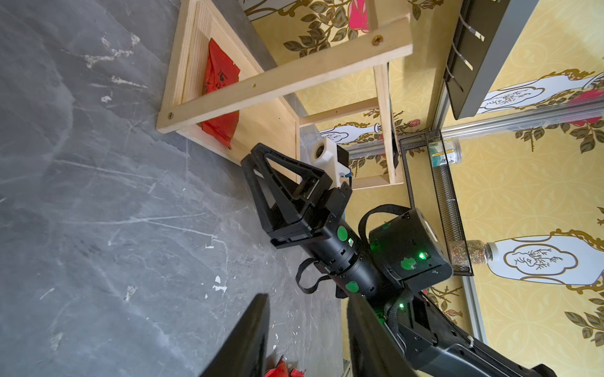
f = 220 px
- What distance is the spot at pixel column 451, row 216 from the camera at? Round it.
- I'd say 69 centimetres.
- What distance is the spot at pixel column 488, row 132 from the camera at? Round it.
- I'd say 77 centimetres.
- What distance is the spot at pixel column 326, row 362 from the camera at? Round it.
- I'd say 56 centimetres.
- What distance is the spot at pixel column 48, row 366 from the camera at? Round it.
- I'd say 14 centimetres.
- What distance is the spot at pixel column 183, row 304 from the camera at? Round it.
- I'd say 22 centimetres.
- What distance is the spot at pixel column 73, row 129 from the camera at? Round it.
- I'd say 16 centimetres.
